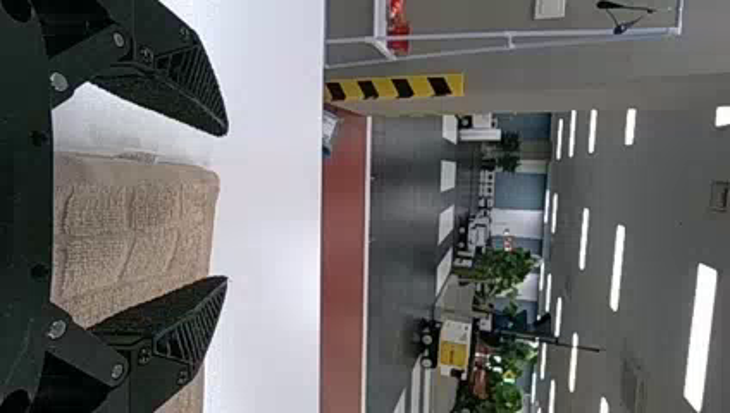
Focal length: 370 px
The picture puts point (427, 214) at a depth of 5.54 meters.
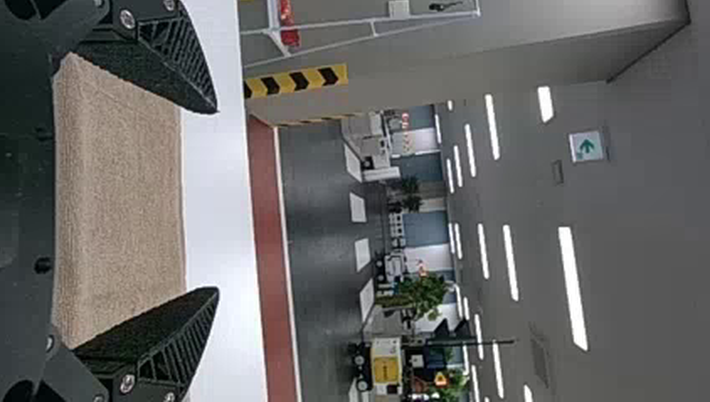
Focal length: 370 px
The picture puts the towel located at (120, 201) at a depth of 0.36 meters.
